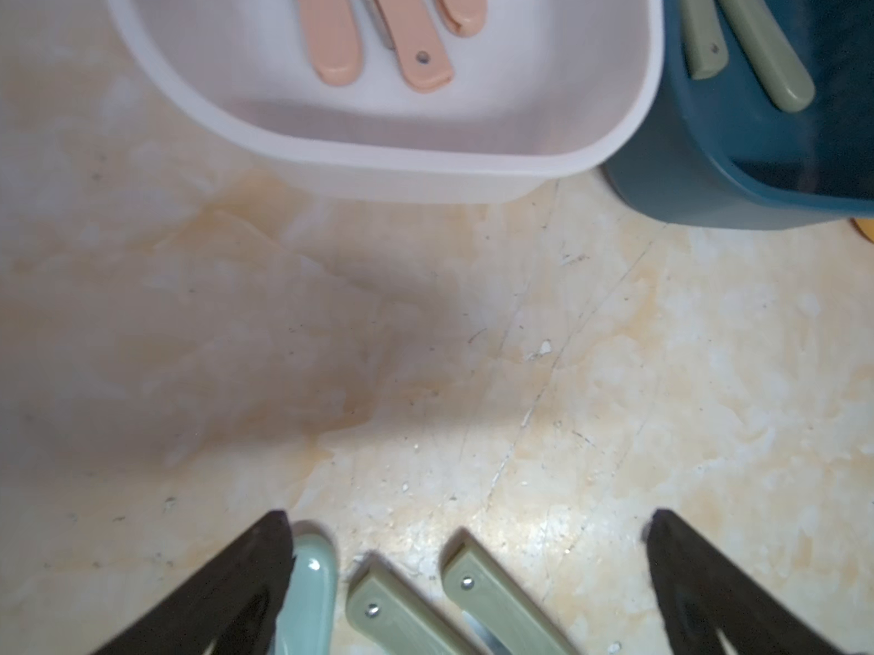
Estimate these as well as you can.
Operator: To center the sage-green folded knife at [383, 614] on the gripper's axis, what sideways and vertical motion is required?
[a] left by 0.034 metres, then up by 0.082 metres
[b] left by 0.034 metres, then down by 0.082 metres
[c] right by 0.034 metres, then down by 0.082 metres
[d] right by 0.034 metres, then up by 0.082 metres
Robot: [b]
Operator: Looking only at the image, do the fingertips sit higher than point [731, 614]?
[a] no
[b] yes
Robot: [b]
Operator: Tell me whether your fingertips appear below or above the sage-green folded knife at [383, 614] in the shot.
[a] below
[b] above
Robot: [b]
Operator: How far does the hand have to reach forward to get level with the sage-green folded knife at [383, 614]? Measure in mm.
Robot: 23 millimetres
